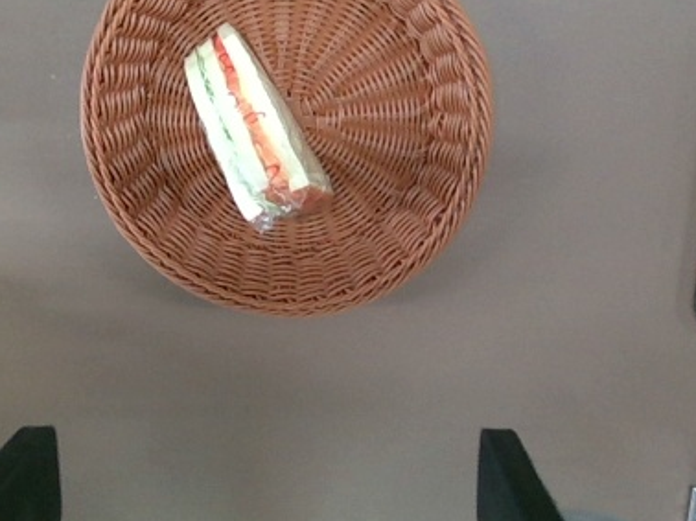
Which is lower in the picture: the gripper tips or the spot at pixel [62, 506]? the spot at pixel [62, 506]
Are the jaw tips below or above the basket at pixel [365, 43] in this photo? below
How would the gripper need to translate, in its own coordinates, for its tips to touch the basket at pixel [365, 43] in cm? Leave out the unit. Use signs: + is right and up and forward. [+4.3, +11.3, +39.0]
